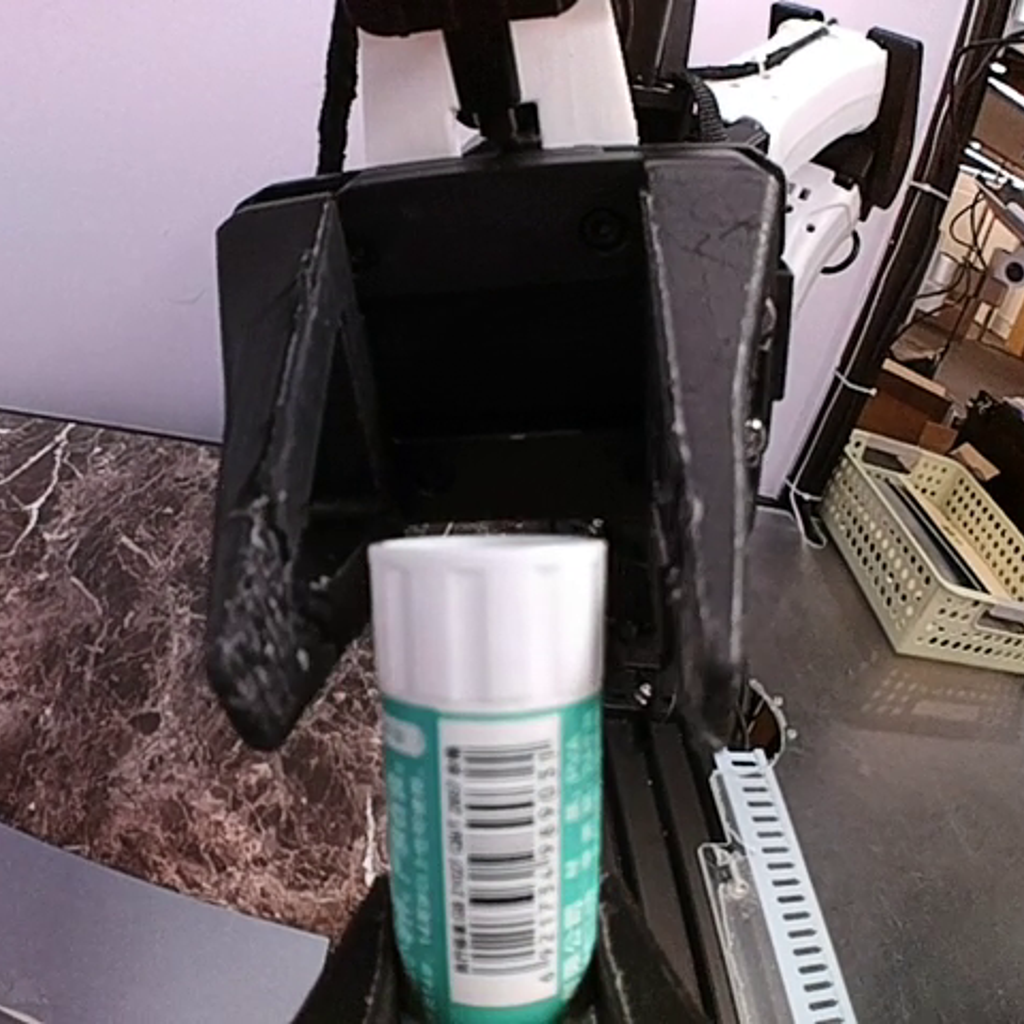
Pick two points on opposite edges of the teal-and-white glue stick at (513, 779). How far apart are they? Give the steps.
Real size ≈ 2.1 cm
Opposite edges: (387, 779), (600, 779)
Size in pixels = 600 - 387 = 213 px
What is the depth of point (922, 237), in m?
0.546
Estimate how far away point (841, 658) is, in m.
0.529
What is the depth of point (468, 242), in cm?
11.4
